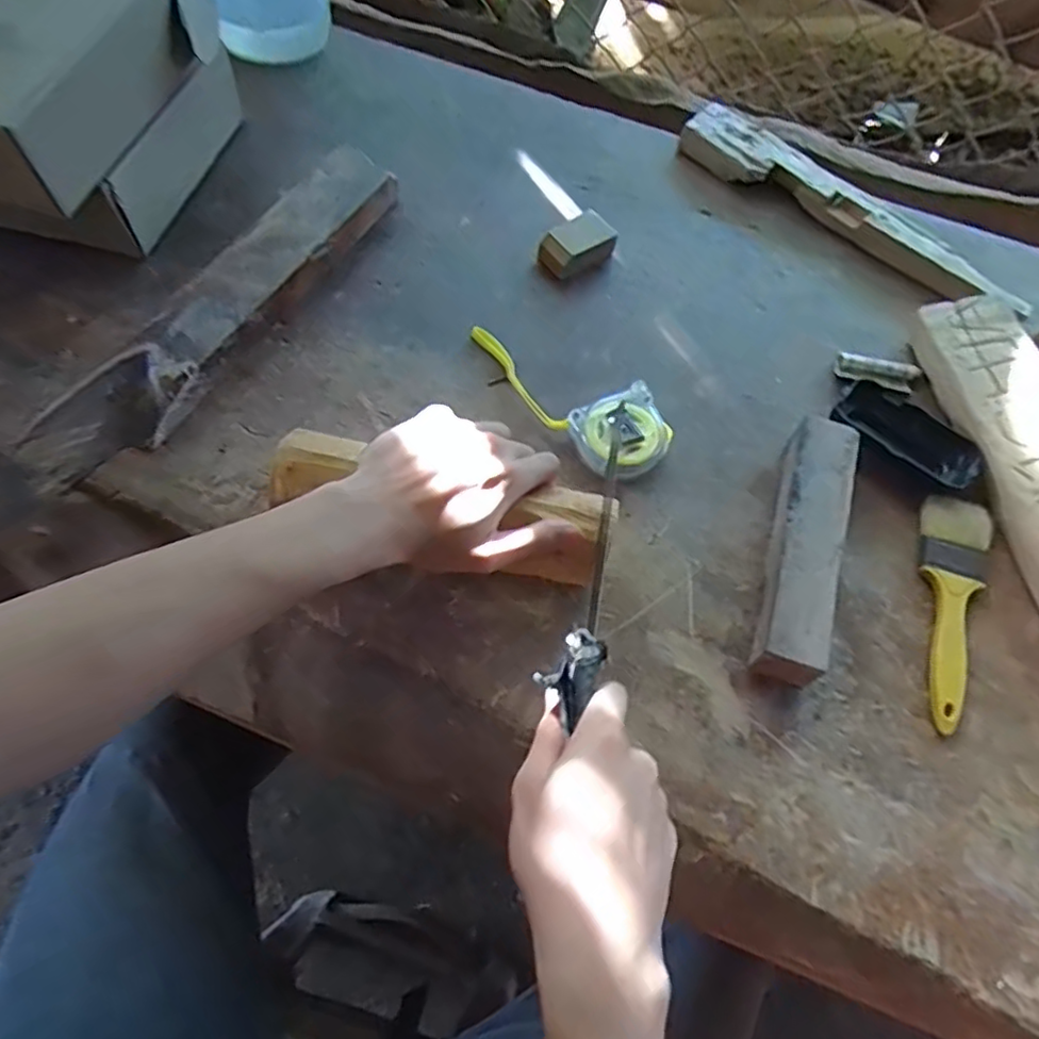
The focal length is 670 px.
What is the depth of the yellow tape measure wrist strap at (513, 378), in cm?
54.2
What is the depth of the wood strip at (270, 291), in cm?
54.5
